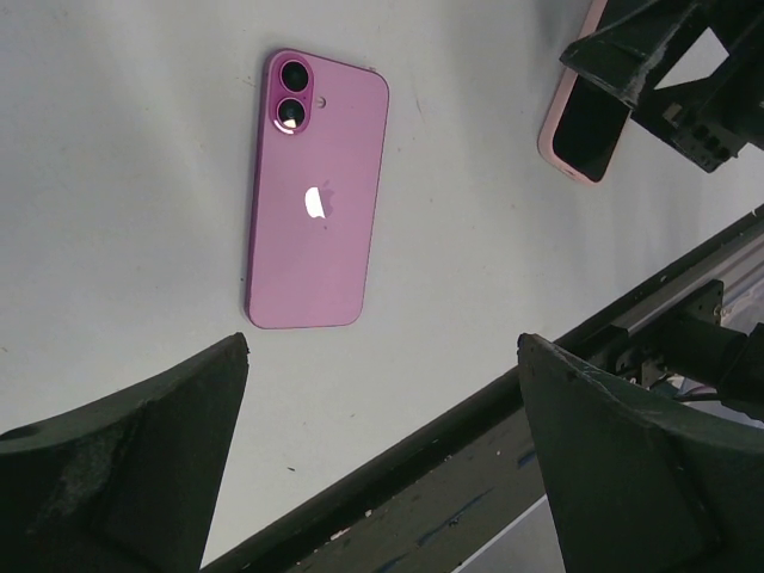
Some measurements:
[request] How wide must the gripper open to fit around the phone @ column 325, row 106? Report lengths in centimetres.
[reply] 6.9
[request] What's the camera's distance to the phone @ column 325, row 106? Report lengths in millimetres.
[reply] 245
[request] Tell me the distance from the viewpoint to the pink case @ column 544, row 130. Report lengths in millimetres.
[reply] 337
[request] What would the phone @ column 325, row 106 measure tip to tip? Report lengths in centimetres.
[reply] 14.5
